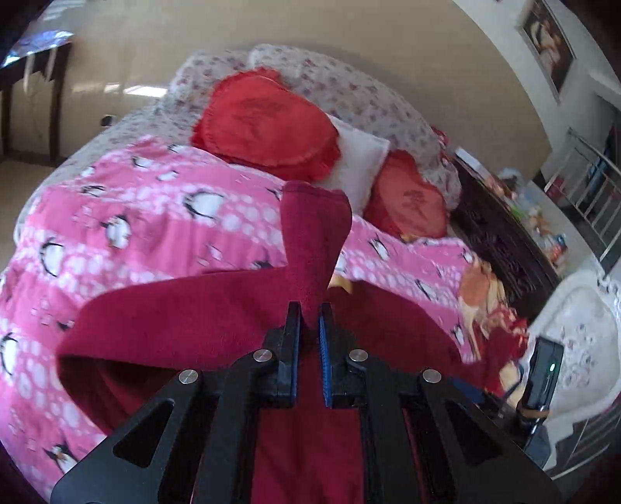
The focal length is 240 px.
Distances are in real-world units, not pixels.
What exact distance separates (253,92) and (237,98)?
49 millimetres

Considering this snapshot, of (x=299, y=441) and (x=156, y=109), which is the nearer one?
(x=299, y=441)

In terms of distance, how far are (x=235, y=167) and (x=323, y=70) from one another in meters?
0.610

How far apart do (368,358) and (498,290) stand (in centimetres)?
75.7

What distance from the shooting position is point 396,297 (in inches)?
12.78

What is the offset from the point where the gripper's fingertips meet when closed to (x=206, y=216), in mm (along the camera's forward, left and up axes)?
(138, 122, 79)

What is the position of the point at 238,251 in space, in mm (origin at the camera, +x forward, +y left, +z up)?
(267, 79, 2)

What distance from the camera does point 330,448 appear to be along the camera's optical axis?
0.185 meters

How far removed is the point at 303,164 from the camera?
59.4 centimetres

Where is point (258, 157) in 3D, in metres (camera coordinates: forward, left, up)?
(0.560, 0.124, 0.242)

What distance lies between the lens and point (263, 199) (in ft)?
1.044

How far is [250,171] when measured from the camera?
14.12 inches

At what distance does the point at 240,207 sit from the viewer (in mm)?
293

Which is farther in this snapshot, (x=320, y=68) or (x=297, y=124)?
(x=320, y=68)

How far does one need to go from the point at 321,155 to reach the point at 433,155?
0.641 metres

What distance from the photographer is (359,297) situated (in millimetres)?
293

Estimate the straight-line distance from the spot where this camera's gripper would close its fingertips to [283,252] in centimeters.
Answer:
17.0

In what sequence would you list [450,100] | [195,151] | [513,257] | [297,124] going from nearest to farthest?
[195,151] → [297,124] → [513,257] → [450,100]

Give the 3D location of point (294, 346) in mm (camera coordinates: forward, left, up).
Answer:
(81, 5, -33)

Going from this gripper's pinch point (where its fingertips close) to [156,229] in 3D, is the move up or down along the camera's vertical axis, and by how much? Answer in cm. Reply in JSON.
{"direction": "up", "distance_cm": 6.2}

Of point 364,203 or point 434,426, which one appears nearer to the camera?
point 434,426

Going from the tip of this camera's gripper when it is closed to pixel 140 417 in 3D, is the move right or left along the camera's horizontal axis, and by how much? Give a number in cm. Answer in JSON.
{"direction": "left", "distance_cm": 4.5}

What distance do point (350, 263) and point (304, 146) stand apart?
38.2 cm

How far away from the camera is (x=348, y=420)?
0.206m

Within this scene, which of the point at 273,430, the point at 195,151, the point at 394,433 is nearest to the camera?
the point at 394,433

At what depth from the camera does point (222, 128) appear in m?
0.550

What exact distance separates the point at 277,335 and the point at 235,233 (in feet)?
0.685
